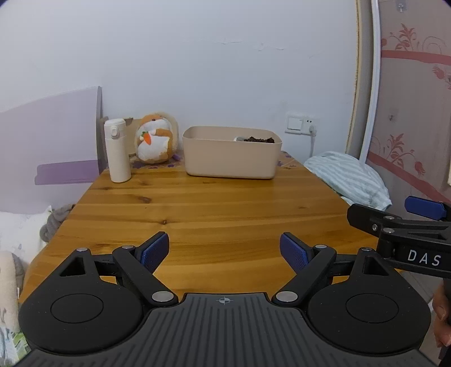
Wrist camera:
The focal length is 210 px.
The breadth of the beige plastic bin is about 279 mm.
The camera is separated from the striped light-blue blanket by 669 mm.
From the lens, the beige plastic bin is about 585 mm away.
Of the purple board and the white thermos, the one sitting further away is the purple board.
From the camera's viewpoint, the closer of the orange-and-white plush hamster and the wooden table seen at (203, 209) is the wooden table.
